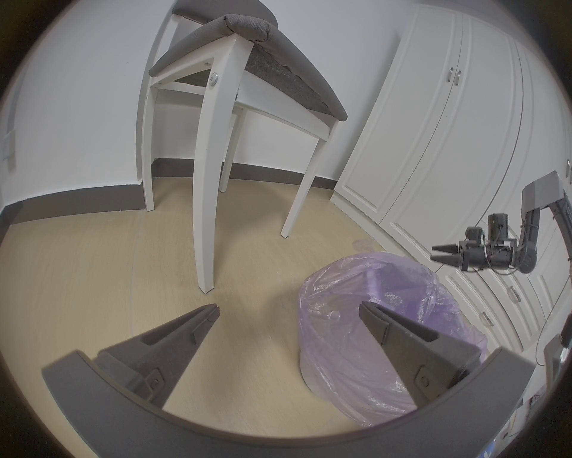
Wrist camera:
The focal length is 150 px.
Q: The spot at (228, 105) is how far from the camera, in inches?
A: About 5.0 inches
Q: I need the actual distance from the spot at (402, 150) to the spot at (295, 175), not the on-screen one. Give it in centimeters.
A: About 69.1 centimeters
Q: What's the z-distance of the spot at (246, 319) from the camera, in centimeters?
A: About 29.6 centimeters
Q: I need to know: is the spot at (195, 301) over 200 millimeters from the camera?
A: Yes
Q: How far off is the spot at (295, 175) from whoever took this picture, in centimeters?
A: About 104.9 centimeters
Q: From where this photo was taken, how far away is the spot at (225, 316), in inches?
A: About 11.2 inches
